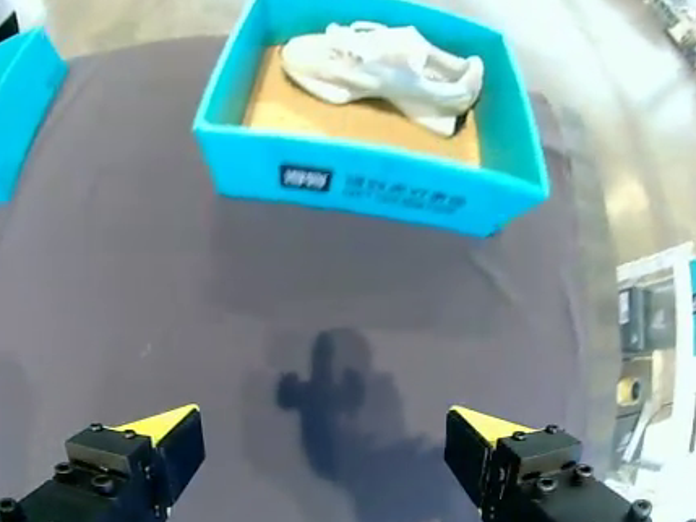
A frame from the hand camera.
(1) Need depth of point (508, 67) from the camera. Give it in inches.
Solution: 15.5in
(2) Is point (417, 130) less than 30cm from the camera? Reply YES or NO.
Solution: NO
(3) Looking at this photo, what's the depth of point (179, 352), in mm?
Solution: 353mm
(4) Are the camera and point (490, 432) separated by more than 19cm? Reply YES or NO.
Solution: NO
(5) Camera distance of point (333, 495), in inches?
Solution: 13.3in
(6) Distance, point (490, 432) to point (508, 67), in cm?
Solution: 49.0cm
